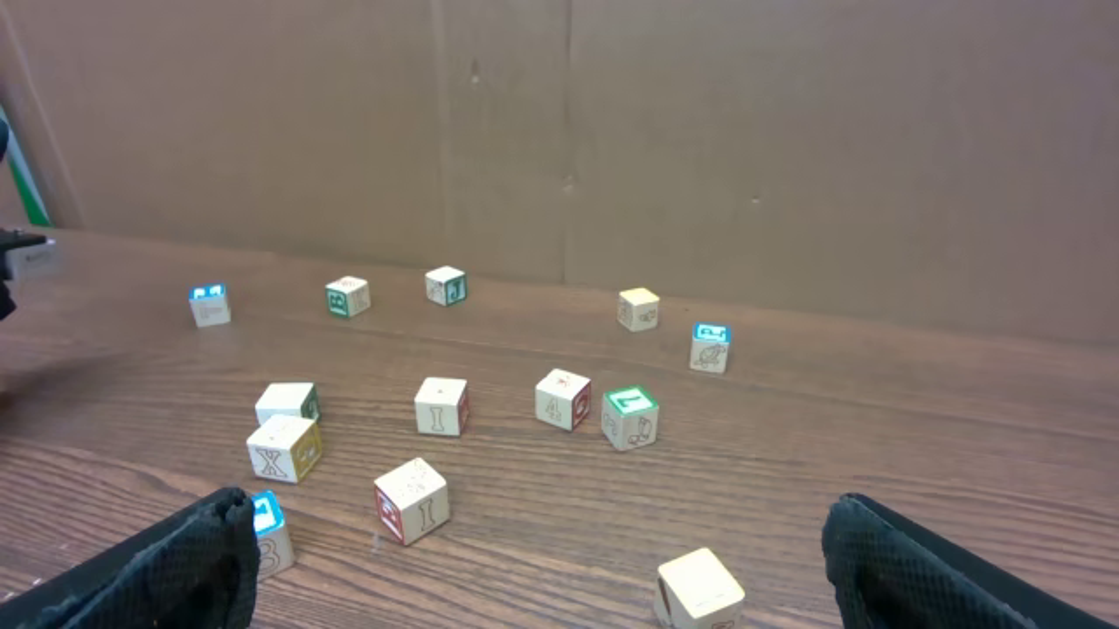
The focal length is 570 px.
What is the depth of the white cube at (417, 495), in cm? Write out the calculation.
Real size ≈ 4.0 cm
Edges: (382, 518), (442, 480)
Size in the image = sqrt((442 - 382)^2 + (518 - 480)^2) = 71 px
Distance from the camera = focal length * real size / size in the image = 570 * 4.0 / 71 = 32.1 cm
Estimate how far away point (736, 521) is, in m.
0.334
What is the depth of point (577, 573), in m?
0.301
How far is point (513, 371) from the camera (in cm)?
48.2
